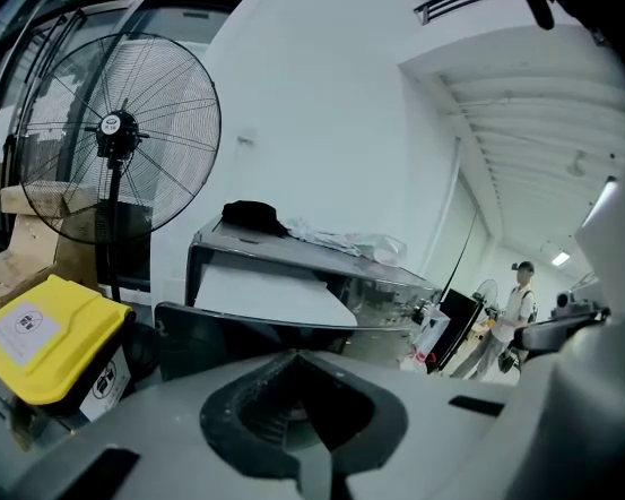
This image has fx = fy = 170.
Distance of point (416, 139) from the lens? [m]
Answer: 1.271 m
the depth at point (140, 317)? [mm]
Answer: 764 mm
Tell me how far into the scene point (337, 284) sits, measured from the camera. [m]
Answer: 0.241 m
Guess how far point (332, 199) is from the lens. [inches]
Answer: 42.4 in
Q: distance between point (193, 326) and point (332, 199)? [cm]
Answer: 107.4 cm
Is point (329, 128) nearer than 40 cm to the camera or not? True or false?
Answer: false
